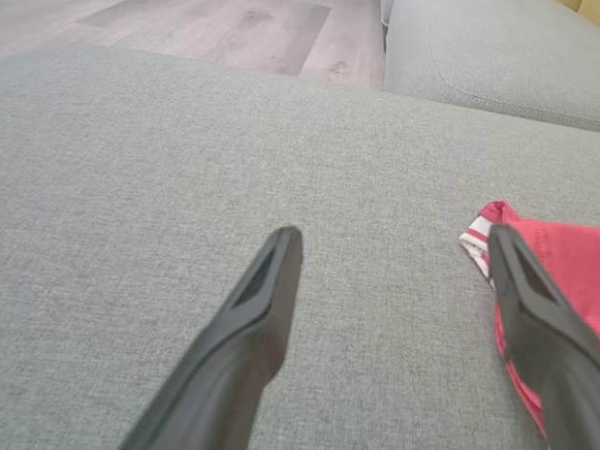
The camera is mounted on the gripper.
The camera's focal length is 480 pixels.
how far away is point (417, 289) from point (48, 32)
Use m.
1.628
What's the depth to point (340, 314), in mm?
224
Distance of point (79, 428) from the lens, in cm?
18.6
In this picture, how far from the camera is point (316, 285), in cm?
23.6
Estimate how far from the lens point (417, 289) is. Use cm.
23.6
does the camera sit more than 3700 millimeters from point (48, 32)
no
